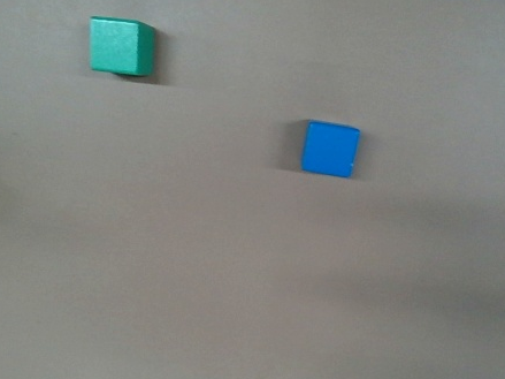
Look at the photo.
With image rows numbered from the top starting at zero, is the row number of the blue block at pixel (329, 151) smaller than that of the green cube at pixel (122, 43)? Answer: no
To blur out the green cube at pixel (122, 43) for privacy, which half of the image should I blur, left or right? Answer: left
After a vertical flip (top swapped with bottom), which half of the image would the green cube at pixel (122, 43) be in, right or left? Answer: left
